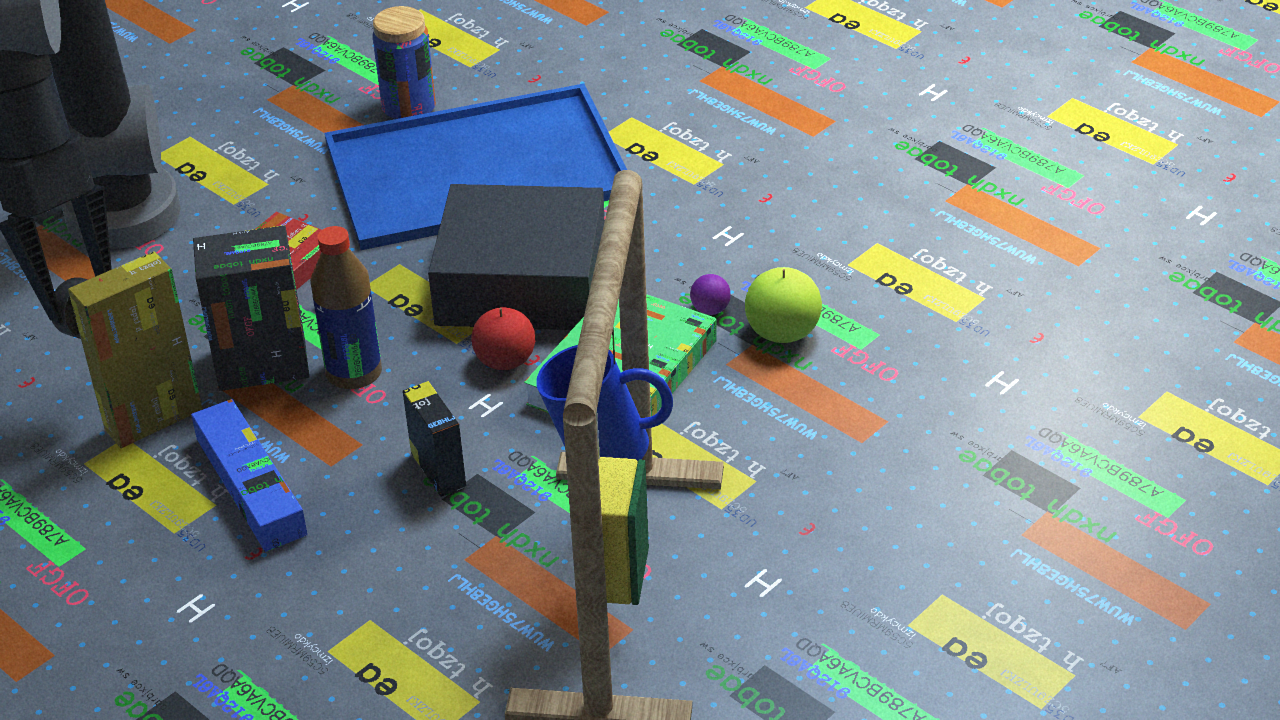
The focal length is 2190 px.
What's the camera's distance to the jar at (403,62) (m)? Reply in plain English.
Close to 2.53m.
How far away from the viewer does the ball at (710,294) sit (m)? Reply in plain English.
2.27m from the camera.
what depth is point (429,213) at
[m] Reply in plain English.
Close to 2.45m.
Find out if the box at (516,253) is farther than 0.9m from the camera
(Y/N)
Y
Guess how far point (564,301) is from the lens. [m] Reply in plain English.
Maybe 2.26m.
Pick the farther one: point (1093,263) or the sponge at (624,527). Reply in plain English.
My answer is point (1093,263).
hey which is further back, point (41,191) or point (134,231)
Reply in plain English.
That would be point (134,231).
